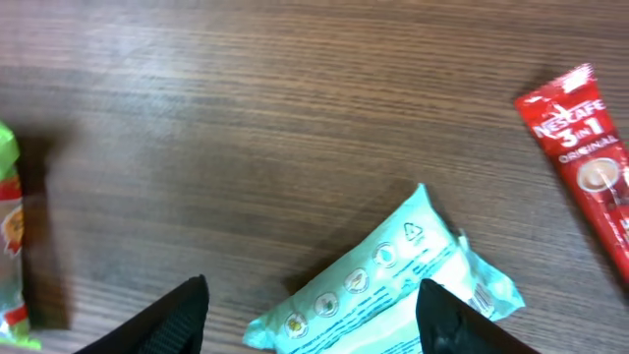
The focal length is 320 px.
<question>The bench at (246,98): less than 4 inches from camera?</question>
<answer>nope</answer>
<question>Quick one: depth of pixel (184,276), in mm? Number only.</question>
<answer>198</answer>
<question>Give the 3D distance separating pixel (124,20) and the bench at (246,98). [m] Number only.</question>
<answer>0.094</answer>
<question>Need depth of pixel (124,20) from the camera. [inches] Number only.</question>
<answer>7.8</answer>
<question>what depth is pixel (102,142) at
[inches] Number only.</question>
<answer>7.9</answer>
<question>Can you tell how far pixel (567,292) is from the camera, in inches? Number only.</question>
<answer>6.8</answer>
